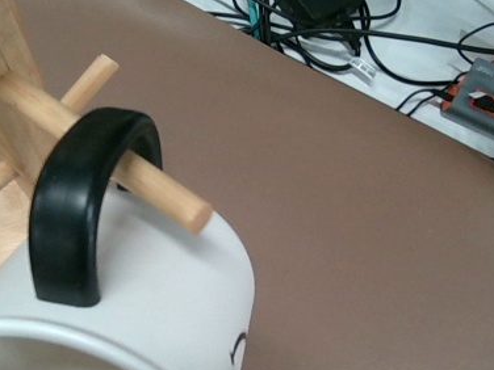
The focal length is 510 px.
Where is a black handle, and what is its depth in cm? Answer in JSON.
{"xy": [86, 194], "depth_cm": 11.2}
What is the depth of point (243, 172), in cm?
50.1
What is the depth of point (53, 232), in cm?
11.2
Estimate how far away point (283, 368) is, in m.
0.470
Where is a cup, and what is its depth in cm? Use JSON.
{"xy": [185, 294], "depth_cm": 14.5}
